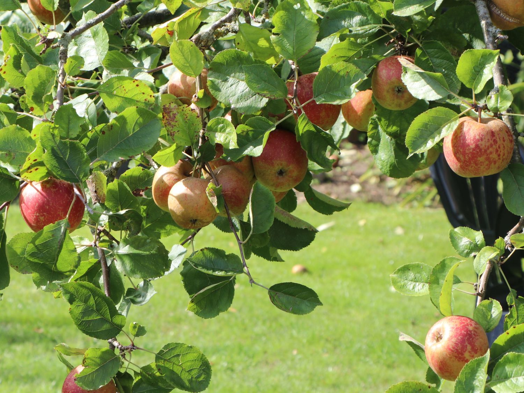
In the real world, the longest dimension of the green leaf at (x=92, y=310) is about 7cm.
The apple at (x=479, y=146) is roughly 7cm across.
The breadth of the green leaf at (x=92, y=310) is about 4cm.
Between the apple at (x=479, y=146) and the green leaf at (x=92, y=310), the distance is 43cm.
